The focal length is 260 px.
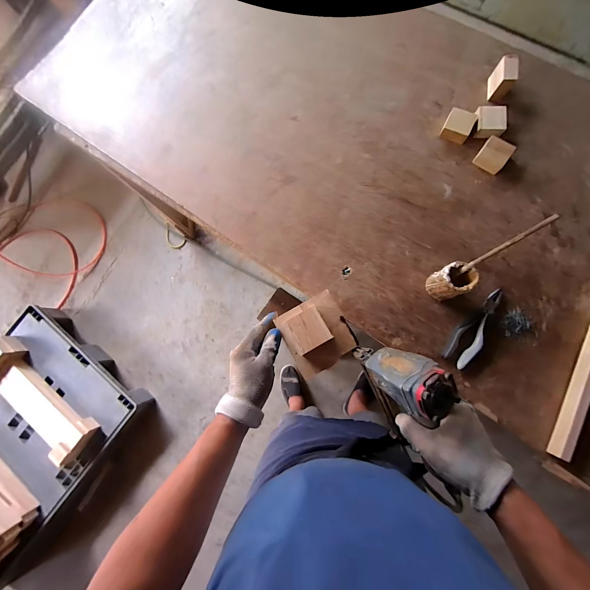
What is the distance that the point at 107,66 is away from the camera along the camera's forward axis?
30.84 inches

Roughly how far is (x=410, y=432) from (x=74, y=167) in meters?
1.999

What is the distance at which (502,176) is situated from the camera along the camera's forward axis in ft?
2.023

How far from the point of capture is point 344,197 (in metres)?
0.644

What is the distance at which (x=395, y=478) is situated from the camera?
306mm

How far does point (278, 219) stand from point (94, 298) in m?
1.322

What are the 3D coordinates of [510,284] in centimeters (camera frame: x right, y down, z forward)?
(47.8, -2.3, 58.5)

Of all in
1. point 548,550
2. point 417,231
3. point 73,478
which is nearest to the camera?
point 548,550

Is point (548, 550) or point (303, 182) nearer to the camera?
point (548, 550)

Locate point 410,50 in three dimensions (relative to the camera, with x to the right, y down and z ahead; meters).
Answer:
(0.292, -0.617, 0.666)

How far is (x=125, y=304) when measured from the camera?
1.425 meters

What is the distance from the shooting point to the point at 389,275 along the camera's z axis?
2.033ft

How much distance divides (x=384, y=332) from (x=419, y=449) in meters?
0.286

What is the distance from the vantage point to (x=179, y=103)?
752 millimetres

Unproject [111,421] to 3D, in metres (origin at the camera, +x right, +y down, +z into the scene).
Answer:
(-0.816, 0.562, 1.173)

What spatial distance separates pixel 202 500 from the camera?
13.22 inches

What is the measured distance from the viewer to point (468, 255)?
60.6 cm

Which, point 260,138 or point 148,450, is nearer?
point 260,138

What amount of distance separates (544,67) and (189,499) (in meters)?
1.126

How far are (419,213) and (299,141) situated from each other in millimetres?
352

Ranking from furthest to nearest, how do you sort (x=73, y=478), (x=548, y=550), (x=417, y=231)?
(x=73, y=478) > (x=417, y=231) > (x=548, y=550)

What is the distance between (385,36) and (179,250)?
1.220 metres

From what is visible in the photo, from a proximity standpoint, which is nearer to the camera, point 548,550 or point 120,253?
point 548,550
